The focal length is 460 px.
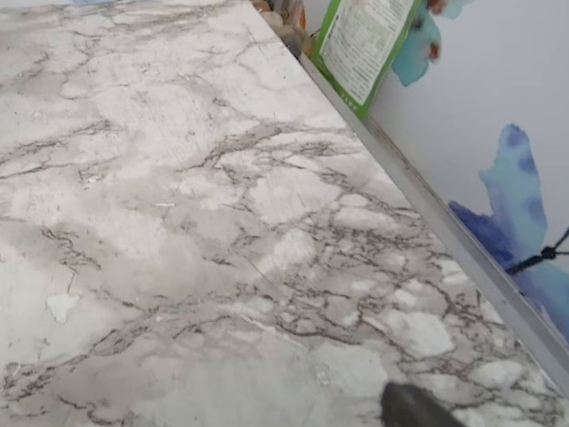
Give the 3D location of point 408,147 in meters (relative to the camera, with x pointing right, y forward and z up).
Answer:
(0.093, 0.407, 0.052)

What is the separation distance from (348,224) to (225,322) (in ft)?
0.334

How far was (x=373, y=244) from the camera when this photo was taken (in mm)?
291

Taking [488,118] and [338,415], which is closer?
[338,415]

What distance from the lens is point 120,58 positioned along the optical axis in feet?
1.160

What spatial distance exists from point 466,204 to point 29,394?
306 millimetres

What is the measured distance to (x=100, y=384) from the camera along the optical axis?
0.195 m

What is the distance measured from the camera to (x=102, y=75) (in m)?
0.334

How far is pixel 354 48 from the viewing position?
426 millimetres

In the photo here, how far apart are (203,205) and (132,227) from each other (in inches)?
1.82

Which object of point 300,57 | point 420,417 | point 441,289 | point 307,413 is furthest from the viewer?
point 300,57

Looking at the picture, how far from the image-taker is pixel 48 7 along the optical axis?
0.385 metres

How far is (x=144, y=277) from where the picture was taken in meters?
0.234

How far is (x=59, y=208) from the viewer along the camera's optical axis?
0.244 metres

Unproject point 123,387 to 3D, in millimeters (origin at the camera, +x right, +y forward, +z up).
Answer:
(-70, 197, -71)

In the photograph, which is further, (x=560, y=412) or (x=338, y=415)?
(x=560, y=412)

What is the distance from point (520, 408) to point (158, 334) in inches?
6.34

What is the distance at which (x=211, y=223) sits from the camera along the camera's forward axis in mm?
269

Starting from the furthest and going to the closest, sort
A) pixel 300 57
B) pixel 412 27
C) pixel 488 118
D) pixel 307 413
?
pixel 300 57, pixel 412 27, pixel 488 118, pixel 307 413

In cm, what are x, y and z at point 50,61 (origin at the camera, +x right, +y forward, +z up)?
(-18.8, 33.0, 11.5)

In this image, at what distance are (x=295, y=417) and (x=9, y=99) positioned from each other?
0.869 ft

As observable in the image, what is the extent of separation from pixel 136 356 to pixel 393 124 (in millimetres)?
290

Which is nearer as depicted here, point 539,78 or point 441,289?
point 441,289
